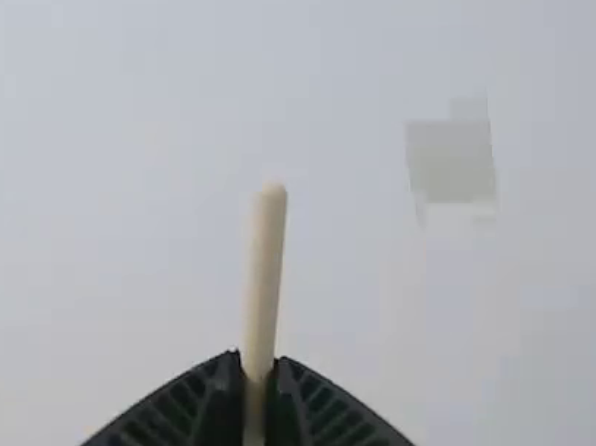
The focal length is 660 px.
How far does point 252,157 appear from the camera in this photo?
50.8cm

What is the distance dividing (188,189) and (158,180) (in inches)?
1.03

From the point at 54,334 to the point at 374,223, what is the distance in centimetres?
29.6

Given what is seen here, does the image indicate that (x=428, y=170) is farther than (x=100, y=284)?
No

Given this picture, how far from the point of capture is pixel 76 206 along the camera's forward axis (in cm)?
55.4

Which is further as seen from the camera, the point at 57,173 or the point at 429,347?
the point at 57,173

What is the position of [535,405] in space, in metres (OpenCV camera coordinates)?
(0.172, 0.133, 0.476)

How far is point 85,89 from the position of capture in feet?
1.77

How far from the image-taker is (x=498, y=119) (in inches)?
17.71

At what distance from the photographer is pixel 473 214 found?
0.47 meters

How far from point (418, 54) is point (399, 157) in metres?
0.07

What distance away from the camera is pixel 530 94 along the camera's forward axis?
44.4 centimetres

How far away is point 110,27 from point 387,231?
0.27 meters

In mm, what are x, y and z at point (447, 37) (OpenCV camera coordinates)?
(102, -127, 454)

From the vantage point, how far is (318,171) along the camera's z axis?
0.49 m

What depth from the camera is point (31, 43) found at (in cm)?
54.6

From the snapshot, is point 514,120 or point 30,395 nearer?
point 514,120

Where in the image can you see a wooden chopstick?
(264, 268)
